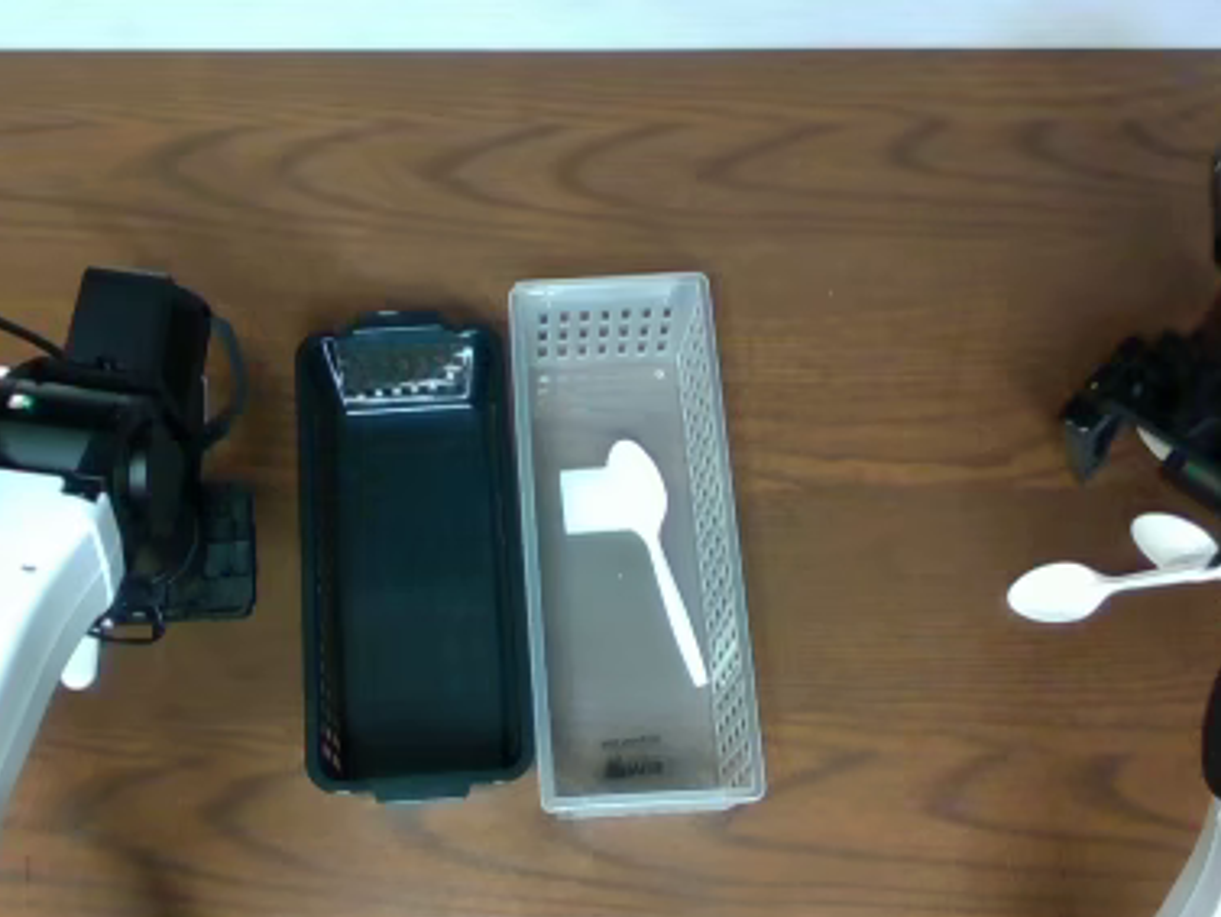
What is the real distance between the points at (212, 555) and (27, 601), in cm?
23.2
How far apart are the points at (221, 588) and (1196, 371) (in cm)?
49.7
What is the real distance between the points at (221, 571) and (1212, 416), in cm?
50.3
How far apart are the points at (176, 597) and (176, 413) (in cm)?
11.6
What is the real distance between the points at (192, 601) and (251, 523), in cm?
4.8
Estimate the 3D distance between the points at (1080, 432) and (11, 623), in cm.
59.2
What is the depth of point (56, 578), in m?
0.518
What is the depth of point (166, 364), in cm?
64.5
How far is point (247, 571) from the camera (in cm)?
73.2
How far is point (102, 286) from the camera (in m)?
0.629
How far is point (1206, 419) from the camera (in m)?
0.748
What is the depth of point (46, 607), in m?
0.515
